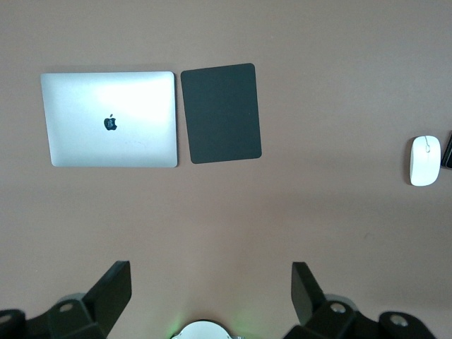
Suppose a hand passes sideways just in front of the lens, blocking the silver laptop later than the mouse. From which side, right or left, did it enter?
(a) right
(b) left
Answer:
a
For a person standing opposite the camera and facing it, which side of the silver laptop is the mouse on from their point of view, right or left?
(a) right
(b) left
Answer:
b
